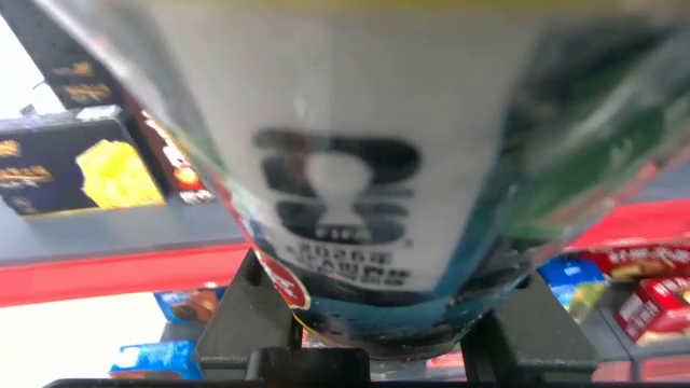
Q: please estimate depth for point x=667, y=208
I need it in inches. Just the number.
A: 13.4
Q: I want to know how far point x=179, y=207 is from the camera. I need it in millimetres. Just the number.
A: 370
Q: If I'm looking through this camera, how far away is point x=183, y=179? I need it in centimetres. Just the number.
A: 35.4
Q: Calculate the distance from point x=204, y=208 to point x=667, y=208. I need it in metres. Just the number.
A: 0.456
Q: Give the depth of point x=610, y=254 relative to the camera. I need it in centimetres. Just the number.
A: 66.7
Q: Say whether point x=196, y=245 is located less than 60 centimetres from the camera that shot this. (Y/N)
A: Y.
